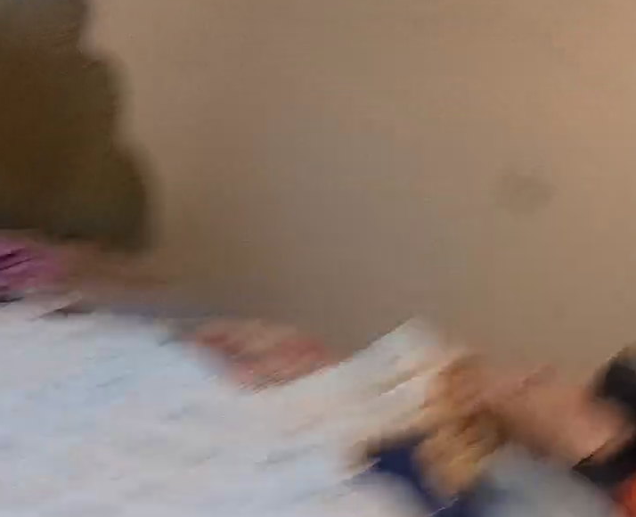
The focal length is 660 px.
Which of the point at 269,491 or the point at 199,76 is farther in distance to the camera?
the point at 199,76

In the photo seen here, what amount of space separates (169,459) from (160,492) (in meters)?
0.06

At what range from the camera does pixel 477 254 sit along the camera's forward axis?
205.8cm

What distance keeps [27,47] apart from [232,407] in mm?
1287

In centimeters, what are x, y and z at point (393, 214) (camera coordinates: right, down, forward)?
(24.3, -14.6, 214.6)

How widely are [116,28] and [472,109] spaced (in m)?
1.14

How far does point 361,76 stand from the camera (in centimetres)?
225.3

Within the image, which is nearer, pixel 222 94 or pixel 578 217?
pixel 578 217

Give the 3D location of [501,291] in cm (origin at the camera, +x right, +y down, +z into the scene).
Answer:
(56.9, 8.1, 202.0)

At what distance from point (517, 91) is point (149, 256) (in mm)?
1395

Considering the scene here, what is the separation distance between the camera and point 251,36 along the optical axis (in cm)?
238.9

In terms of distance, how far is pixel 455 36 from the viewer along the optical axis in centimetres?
218.7

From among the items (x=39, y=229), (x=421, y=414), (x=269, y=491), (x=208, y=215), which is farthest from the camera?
(x=208, y=215)

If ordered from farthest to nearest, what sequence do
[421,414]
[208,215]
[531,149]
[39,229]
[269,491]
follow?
[208,215] → [531,149] → [39,229] → [421,414] → [269,491]

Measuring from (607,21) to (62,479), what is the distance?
7.343 feet

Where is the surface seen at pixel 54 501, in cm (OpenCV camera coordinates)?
(-18.4, 16.9, 42.0)

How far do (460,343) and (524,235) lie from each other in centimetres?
39.5

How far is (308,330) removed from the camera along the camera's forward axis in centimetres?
214.8

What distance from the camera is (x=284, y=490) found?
0.58 m

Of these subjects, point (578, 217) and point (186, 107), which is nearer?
point (578, 217)

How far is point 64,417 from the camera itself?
22.24 inches

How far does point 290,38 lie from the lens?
92.32 inches

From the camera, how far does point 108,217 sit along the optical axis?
213.5 centimetres
